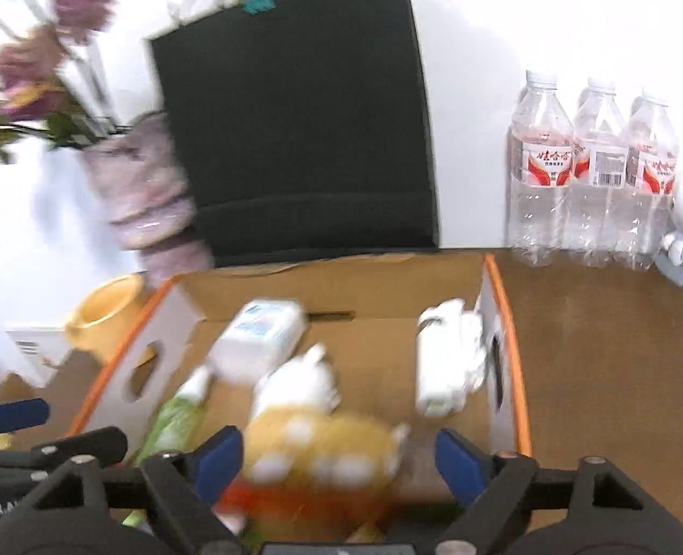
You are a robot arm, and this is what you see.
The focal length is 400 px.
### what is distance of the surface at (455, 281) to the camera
36.1 centimetres.

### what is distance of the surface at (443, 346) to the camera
31.3 centimetres.

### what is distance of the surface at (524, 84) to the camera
36.0 centimetres.

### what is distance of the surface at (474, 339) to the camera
31.2 centimetres.

